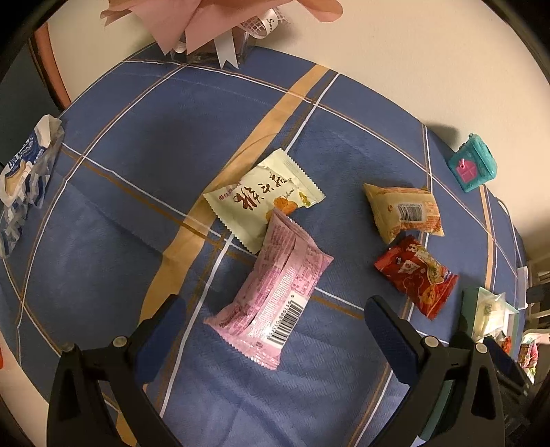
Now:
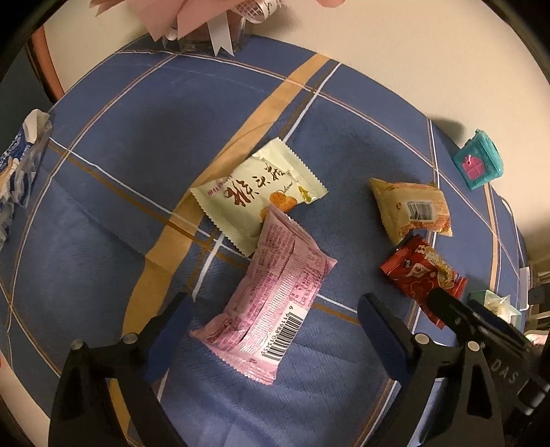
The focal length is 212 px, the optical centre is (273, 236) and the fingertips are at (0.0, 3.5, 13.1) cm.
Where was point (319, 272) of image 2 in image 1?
[317, 266]
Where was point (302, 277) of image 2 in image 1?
[302, 270]
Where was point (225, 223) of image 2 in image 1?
[234, 224]
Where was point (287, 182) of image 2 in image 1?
[289, 189]
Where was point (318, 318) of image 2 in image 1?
[317, 310]
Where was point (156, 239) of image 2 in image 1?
[172, 239]
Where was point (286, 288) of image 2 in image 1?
[288, 279]
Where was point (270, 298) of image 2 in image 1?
[275, 288]
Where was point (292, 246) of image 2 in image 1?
[293, 244]
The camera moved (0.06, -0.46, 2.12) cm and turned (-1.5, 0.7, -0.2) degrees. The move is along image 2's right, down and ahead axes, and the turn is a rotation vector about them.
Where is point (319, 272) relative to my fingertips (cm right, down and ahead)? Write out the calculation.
In image 1: (317, 266)
Lens distortion: small
Without the rotation = (317, 266) rotated by (1.5, -0.7, 0.2) degrees = (314, 260)
Disparity in y = 260 − 272 = -12 px
Pixels from centre = 260 − 236 = 24 px
Depth = (focal length × move down − pixels from centre × move ahead) ÷ disparity = (212 × (-0.46) − 24 × 2.12) ÷ (-12) = (-97.52 − 50.88) ÷ (-12) = -148.4 ÷ (-12) = 12.4 cm
Right of the camera = (x − centre x) × depth ÷ focal length = (319 − 273) × 12.4 ÷ 212 = 2.7 cm
Down from the camera = (y − centre y) × depth ÷ focal length = (272 − 236) × 12.4 ÷ 212 = 2.1 cm
Offset = (right, down, depth) − fingertips = (2.7, 2.1, 12.4) − (0.0, 3.5, 13.1) = (2.7, -1.4, -0.7) cm
Between the fingers? maybe
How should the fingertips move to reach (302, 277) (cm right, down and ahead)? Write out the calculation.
In image 1: (302, 270)
Lens distortion: small
Without the rotation = (302, 270) rotated by (1.5, -0.7, 0.2) degrees = (299, 264)
Disparity in y = 264 − 277 = -13 px
Pixels from centre = 264 − 236 = 28 px
Depth = (focal length × move down − pixels from centre × move ahead) ÷ disparity = (212 × (-0.46) − 28 × 2.12) ÷ (-13) = (-97.52 − 59.36) ÷ (-13) = -156.88 ÷ (-13) = 12.1 cm
Right of the camera = (x − centre x) × depth ÷ focal length = (302 − 273) × 12.1 ÷ 212 = 1.7 cm
Down from the camera = (y − centre y) × depth ÷ focal length = (277 − 236) × 12.1 ÷ 212 = 2.3 cm
Offset = (right, down, depth) − fingertips = (1.7, 2.3, 12.1) − (0.0, 3.5, 13.1) = (1.7, -1.2, -1.0) cm
Between the fingers? maybe
